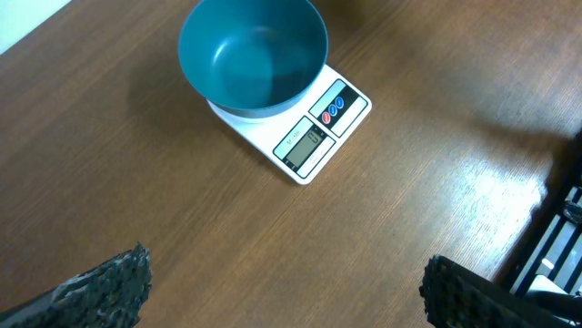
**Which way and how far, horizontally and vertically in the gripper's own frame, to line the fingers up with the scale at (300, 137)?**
12 mm right, 67 mm down.

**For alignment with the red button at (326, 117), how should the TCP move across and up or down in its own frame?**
46 mm right, 46 mm down.

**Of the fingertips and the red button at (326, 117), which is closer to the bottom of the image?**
The fingertips.

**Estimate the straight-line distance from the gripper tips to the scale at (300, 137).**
303 mm.

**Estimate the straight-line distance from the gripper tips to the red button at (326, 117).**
321 mm.

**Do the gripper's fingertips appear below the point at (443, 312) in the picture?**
No.

